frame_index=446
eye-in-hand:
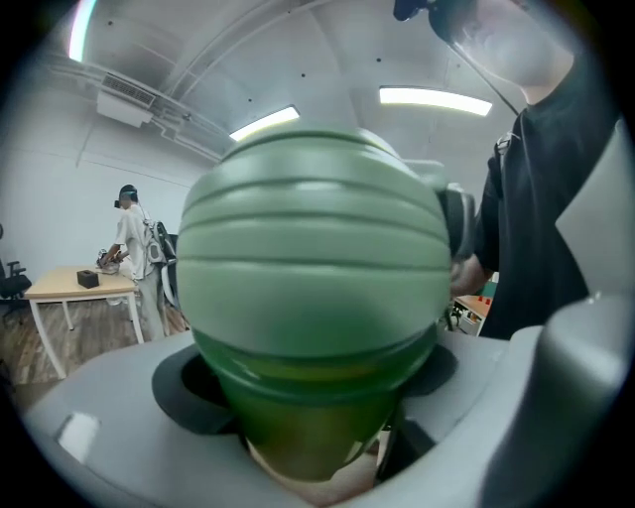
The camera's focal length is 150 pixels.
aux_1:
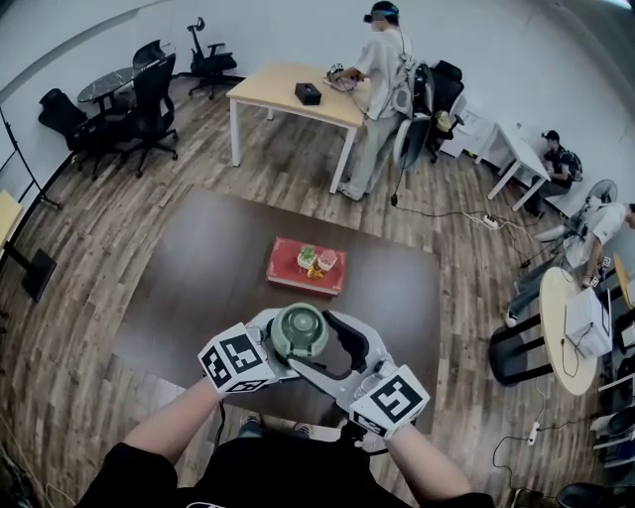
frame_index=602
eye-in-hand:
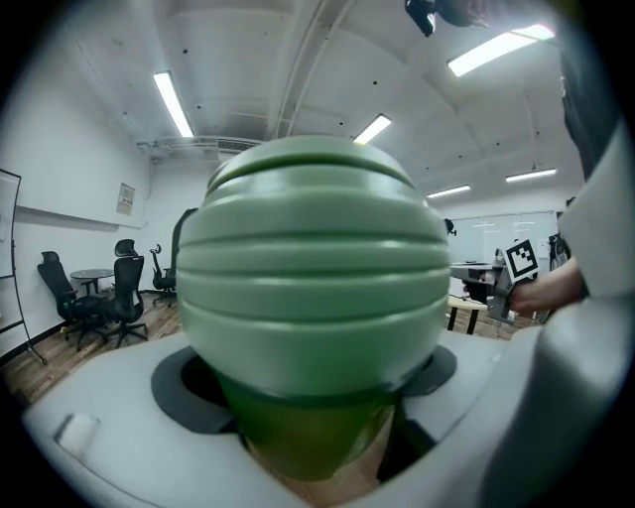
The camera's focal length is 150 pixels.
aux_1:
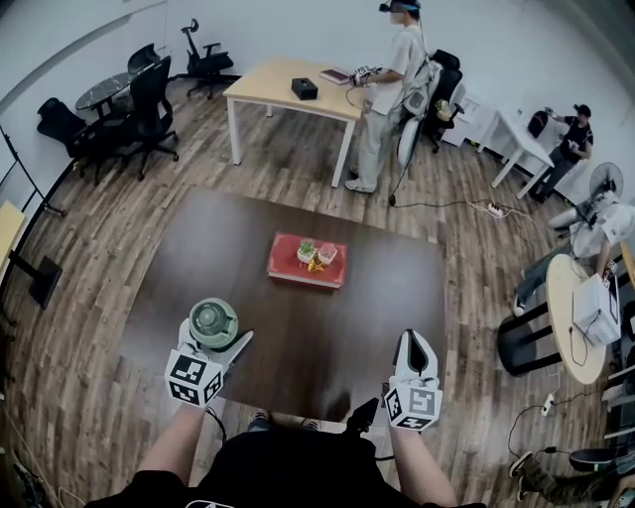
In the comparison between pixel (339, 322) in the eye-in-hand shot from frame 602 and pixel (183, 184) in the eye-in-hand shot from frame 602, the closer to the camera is pixel (339, 322) in the eye-in-hand shot from frame 602.
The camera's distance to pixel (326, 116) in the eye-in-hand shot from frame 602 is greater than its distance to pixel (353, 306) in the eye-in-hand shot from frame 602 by 2.1 meters.
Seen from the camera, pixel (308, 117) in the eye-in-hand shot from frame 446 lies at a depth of 2.3 meters.
